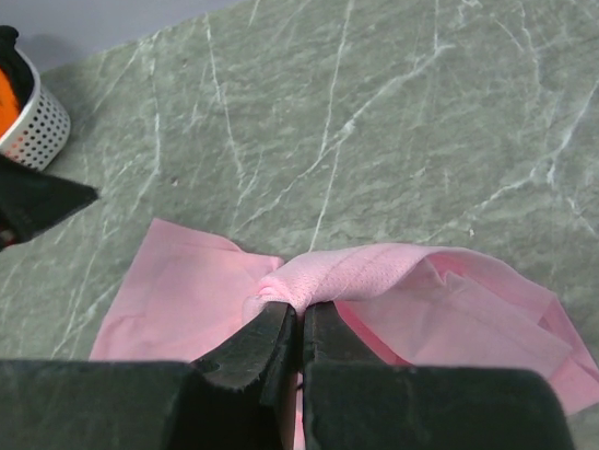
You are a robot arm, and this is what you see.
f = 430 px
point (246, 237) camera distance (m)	0.491
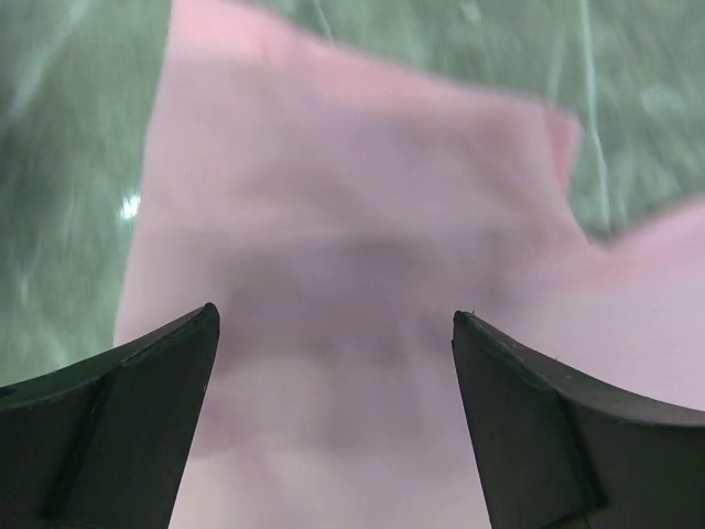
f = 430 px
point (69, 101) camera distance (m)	0.145
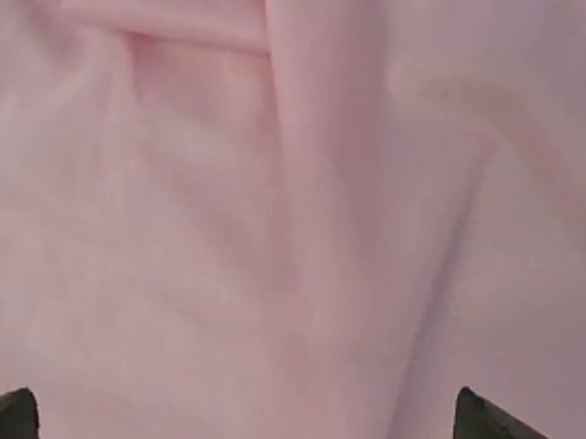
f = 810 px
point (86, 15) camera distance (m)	0.259
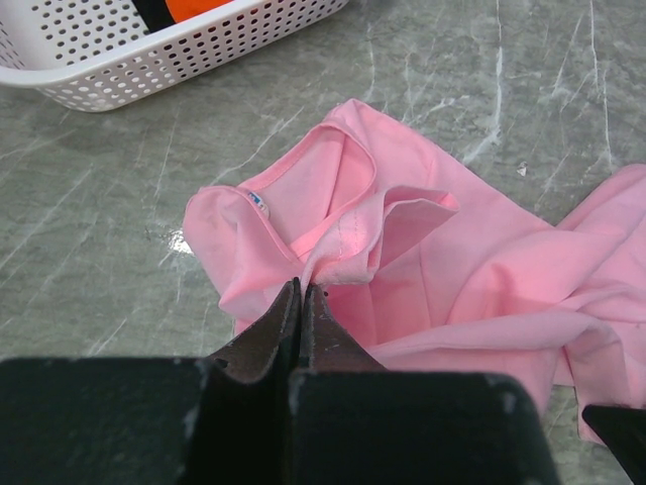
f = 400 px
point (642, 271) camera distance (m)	0.312
